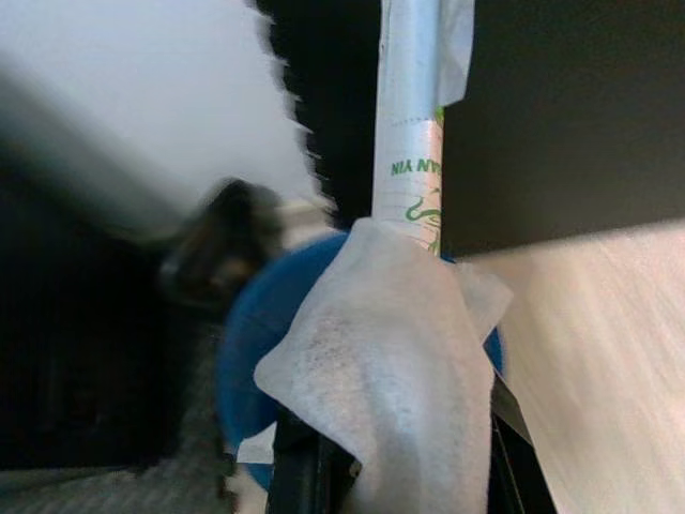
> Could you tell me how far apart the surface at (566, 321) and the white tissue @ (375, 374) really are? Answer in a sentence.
distance from the surface at (566, 321) to the white tissue @ (375, 374) is roughly 72.8 centimeters
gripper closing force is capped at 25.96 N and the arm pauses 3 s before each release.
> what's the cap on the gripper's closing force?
25.96 N
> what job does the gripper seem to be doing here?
probably dropping a tissue into a bin
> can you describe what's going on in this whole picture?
a dark gripper is at the bottom of the view with a crumpled white tissue-like sheet at its jaws, above a round blue object that looks like a bin. a pale tube-shaped wrapper with green print sticks up behind the sheet, next to a large dark surface. there's a light wood-look floor on the right, and the left side is dark and blurry.
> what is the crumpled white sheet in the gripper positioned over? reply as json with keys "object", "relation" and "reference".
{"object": "crumpled white sheet", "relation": "over", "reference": "round blue object"}
